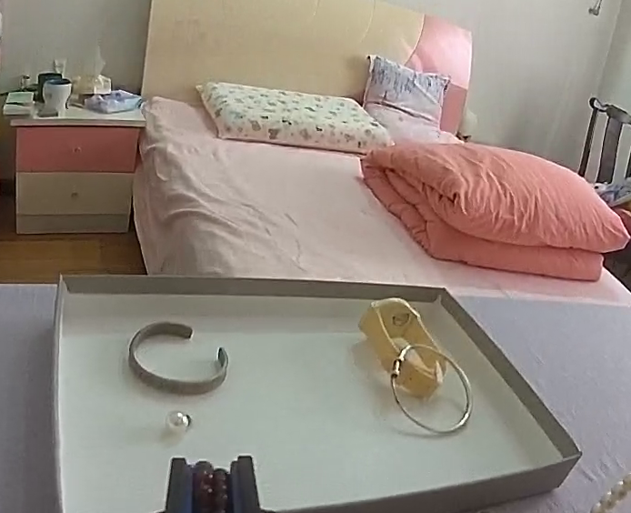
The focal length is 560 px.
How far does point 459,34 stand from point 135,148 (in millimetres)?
1633

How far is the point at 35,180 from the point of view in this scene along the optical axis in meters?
1.789

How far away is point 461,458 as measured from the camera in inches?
13.93

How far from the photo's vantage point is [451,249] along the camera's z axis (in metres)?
1.440

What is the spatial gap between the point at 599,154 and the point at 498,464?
2.841m

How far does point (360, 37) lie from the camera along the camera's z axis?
2.311 metres

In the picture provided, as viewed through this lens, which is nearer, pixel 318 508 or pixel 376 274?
pixel 318 508

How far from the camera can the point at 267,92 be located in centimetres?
212.5

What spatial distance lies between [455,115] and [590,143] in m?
0.737

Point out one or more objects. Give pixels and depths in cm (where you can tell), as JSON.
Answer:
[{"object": "yellow watch", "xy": [405, 356], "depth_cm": 40.1}, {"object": "silver cuff", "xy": [178, 360], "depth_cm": 36.6}, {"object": "thin bangle", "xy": [433, 397]}]

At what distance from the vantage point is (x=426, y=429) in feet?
1.218

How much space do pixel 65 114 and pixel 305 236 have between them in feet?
3.373

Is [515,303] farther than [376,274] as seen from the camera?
No

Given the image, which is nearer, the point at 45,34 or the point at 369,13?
the point at 45,34

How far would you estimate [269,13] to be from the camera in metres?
2.118

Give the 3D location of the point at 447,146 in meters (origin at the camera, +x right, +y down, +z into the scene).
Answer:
(0.404, -0.334, 1.638)

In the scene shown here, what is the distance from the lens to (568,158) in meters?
3.255

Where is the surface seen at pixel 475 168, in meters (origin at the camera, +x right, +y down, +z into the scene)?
(0.440, -0.246, 1.480)
